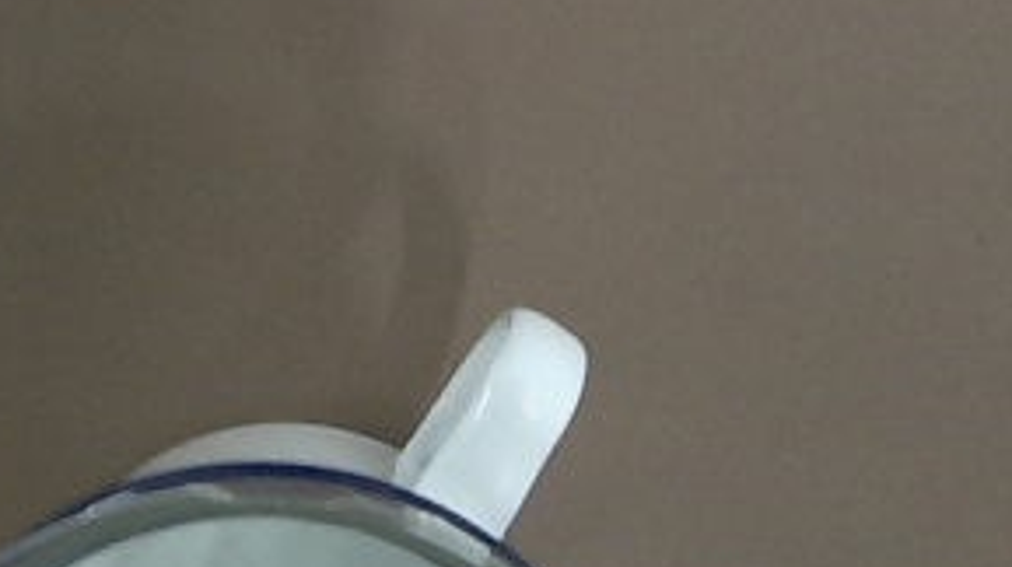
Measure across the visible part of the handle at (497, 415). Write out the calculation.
Physical size ≈ 1.9 cm
Endpoints: (445, 385), (551, 446)
Apparent size = √((551 − 445)² + (446 − 385)²) = 122 px
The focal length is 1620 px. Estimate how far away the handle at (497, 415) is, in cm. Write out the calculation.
Distance = focal length × physical size / apparent size = 1620 × 1.9 / 122 = 25.2 cm
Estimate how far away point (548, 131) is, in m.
0.320
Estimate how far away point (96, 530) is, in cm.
22.2
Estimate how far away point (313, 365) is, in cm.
31.6
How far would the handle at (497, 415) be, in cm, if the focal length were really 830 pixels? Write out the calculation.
Distance = focal length × physical size / apparent size = 830 × 1.9 / 122 = 12.9 cm
